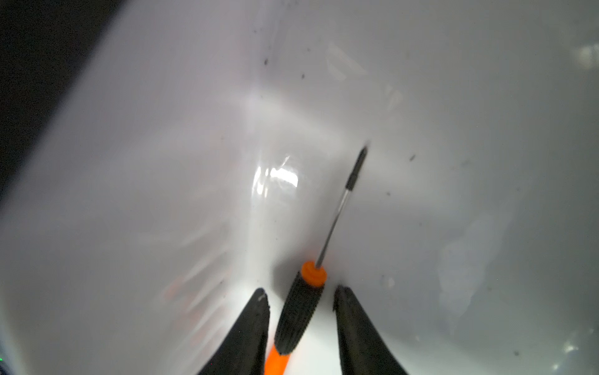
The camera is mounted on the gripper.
What's the left/right, up/down, in/out move that gets the jaws onto the screwdriver located at (300, 320) (cm)? Answer in a sentence. Answer: The fingertips need to go 0.1 cm left, 0.7 cm down and 0.3 cm back.
